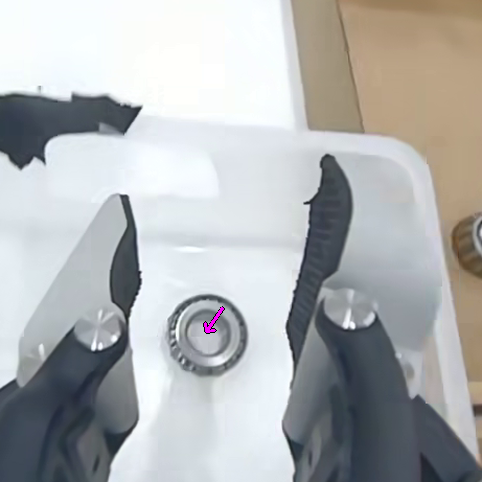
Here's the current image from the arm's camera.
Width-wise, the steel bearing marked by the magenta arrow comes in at 0.04 metres.
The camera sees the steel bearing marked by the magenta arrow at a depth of 0.24 metres.
